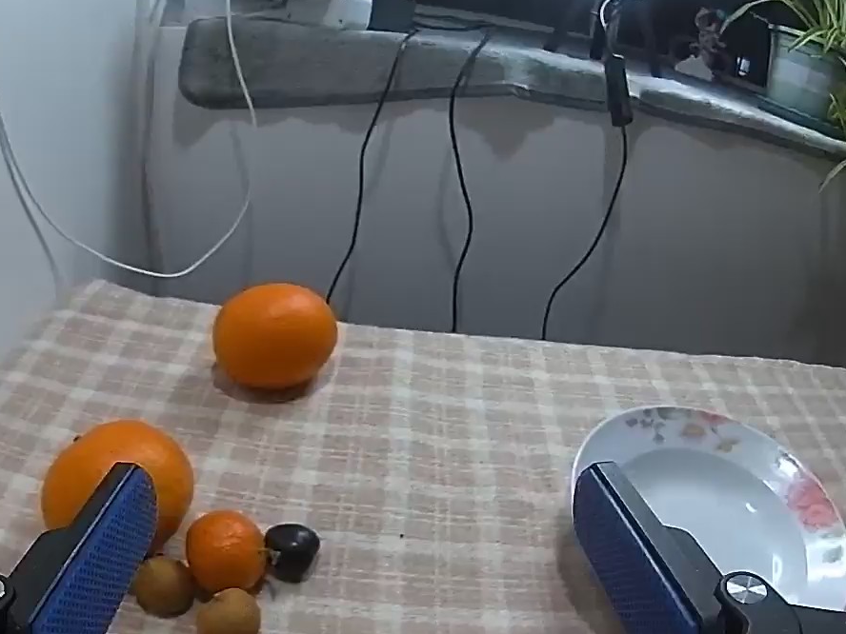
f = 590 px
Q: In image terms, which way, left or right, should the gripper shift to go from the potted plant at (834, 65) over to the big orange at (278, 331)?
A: left
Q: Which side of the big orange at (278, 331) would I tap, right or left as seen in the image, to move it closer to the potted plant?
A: left
